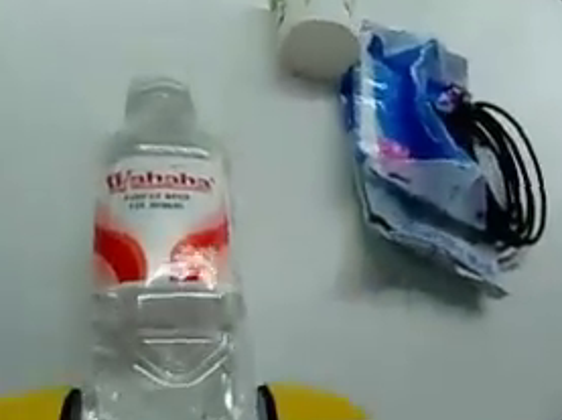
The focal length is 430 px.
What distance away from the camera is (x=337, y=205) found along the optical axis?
241 mm

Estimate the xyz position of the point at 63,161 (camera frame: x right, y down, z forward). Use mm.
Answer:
(-107, -24, 193)

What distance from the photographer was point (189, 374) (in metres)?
0.12

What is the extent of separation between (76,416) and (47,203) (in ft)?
0.40

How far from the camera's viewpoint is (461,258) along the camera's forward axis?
22.6 cm

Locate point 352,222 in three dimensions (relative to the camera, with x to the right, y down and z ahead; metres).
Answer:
(0.040, 0.007, 0.239)

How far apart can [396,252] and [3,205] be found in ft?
0.69

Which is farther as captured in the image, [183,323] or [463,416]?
[463,416]

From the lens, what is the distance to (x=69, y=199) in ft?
0.60

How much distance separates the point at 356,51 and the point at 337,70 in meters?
0.02

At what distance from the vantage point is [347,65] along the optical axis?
0.921 feet

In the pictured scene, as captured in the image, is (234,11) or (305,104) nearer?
(305,104)

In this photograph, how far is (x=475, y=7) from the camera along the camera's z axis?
543 mm

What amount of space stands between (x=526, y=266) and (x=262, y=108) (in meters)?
0.23

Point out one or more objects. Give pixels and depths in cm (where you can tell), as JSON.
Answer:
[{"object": "clear bottle", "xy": [161, 305]}, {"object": "black cable coil", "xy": [512, 187]}, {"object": "paper cup", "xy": [311, 5], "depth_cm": 25.0}, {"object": "blue packet", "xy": [412, 155]}]

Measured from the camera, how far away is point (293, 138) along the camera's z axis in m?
0.26

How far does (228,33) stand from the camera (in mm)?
289

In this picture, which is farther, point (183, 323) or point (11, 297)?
point (11, 297)
